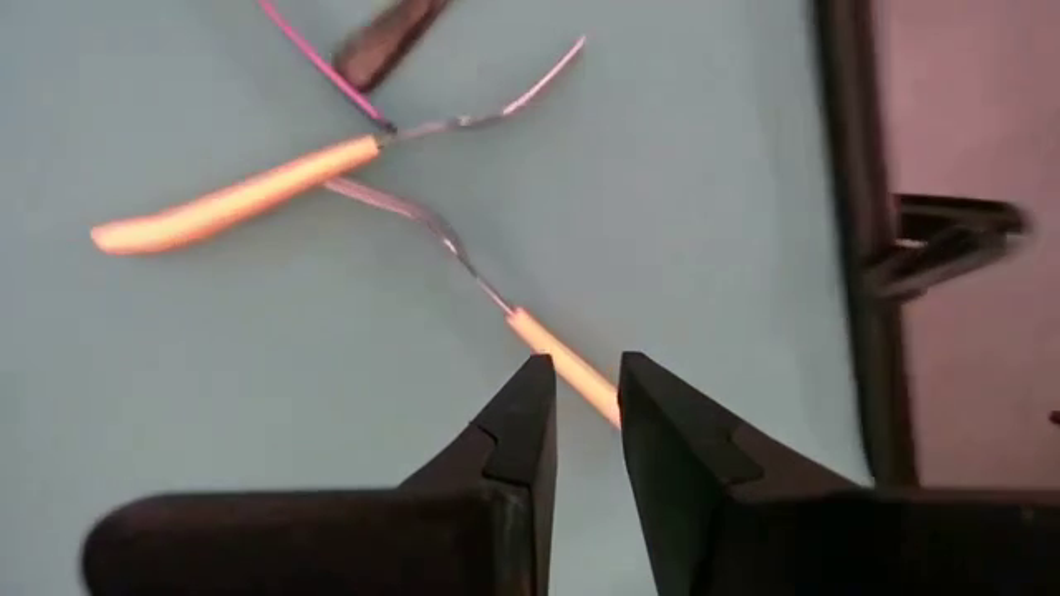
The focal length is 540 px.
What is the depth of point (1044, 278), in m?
0.277
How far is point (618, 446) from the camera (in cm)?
27.2
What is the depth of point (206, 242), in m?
0.220
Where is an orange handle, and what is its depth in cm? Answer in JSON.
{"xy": [189, 222], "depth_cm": 20.7}
